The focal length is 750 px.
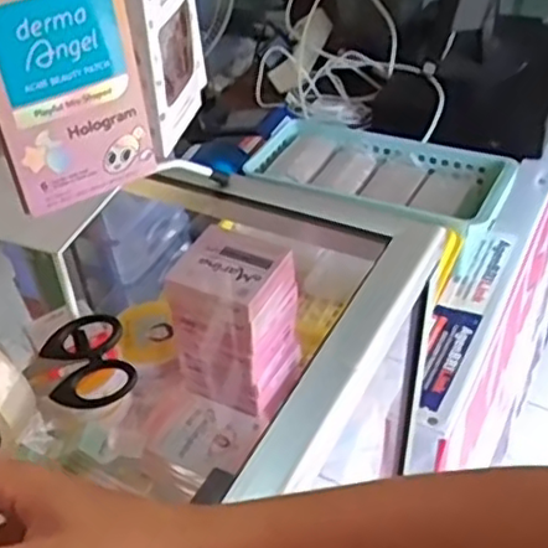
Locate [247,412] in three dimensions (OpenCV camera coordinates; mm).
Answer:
(-23, 119, 637)

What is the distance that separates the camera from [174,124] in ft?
1.512

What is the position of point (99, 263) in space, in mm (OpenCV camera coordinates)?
(-177, -10, 761)

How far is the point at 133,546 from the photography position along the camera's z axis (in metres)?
0.292

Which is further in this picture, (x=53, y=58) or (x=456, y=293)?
(x=456, y=293)

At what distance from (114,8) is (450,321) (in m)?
0.525

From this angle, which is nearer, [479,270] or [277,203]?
[277,203]

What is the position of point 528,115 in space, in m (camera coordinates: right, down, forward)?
(0.355, -0.218, 1.075)

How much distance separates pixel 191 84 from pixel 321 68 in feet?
2.393

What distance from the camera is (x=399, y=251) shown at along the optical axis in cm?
52.6

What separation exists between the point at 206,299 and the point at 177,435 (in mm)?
134

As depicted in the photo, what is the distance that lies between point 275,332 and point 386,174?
373 millimetres

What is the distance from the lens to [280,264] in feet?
1.945

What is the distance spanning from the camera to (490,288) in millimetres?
825

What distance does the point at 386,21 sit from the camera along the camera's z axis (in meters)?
1.122

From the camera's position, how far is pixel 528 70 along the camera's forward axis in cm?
110.8

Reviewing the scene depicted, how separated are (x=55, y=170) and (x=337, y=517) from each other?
235 mm

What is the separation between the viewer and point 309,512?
0.325 m

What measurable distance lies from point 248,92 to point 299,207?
70.2 centimetres

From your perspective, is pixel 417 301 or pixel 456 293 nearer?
pixel 417 301

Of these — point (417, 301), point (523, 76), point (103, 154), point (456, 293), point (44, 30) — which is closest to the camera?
point (44, 30)

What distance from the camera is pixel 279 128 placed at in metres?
1.011

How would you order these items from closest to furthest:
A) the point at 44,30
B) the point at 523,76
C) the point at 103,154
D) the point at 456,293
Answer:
1. the point at 44,30
2. the point at 103,154
3. the point at 456,293
4. the point at 523,76
